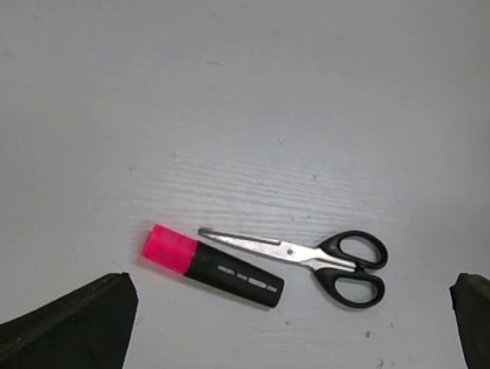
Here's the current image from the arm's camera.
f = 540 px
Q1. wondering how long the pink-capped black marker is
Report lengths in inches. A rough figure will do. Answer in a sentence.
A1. The maximum extent of the pink-capped black marker is roughly 4 inches.

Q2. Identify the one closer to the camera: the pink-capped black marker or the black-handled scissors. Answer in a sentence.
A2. Comparing the pink-capped black marker with the black-handled scissors, the nearer to the camera is the pink-capped black marker.

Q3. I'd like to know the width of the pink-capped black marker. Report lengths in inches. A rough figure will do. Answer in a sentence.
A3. A grasp on the pink-capped black marker requires a jaw opening of about 1 inch.

